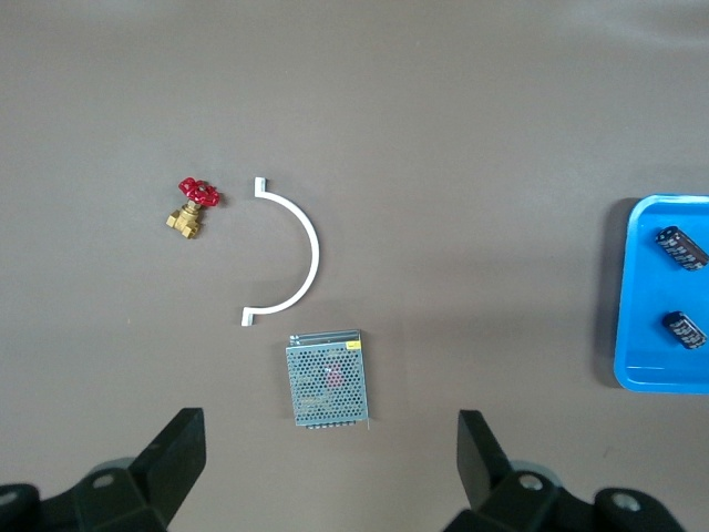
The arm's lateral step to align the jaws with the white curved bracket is 11.7 cm to the left.
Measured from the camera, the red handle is 54.0 cm away.
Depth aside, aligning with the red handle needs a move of 18.3 cm to the left and 12.5 cm up.
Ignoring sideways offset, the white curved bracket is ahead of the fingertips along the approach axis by 40.2 cm.
